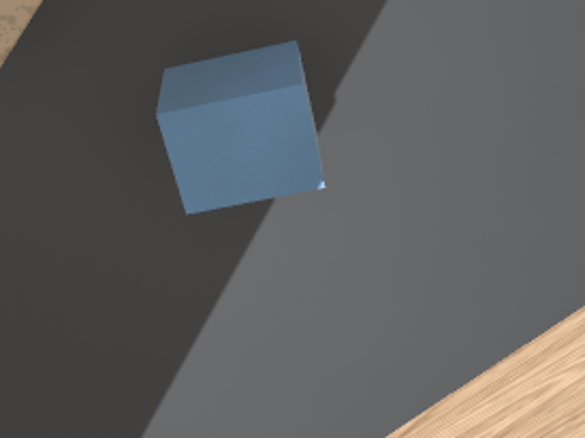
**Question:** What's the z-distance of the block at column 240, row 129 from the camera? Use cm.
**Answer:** 25.5 centimetres

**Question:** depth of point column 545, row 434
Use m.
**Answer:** 1.247 metres

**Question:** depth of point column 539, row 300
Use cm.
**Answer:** 33.1 centimetres

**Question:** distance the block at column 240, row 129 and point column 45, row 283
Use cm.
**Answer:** 10.6 centimetres

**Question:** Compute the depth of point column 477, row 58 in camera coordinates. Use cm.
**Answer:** 28.1 centimetres

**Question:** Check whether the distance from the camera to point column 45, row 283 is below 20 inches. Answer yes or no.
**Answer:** yes

